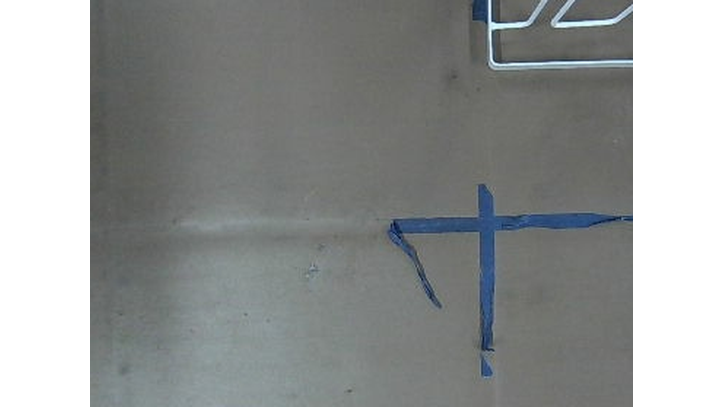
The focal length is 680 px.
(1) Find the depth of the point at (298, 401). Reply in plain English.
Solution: The depth is 46.0 cm.
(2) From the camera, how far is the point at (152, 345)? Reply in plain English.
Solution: About 46.9 cm from the camera.
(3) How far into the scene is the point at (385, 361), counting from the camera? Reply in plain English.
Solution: About 45.4 cm from the camera.
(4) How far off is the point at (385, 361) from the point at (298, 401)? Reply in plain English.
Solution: It comes to 6.5 cm.
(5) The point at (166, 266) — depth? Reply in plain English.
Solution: Roughly 46.8 cm.
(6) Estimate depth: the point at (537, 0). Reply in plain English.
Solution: 44.3 cm or so.
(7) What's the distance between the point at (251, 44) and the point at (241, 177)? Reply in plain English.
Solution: Looks like 8.9 cm.
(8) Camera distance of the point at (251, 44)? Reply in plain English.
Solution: The point at (251, 44) sits about 46.2 cm away.
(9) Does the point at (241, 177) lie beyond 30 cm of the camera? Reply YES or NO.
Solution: YES
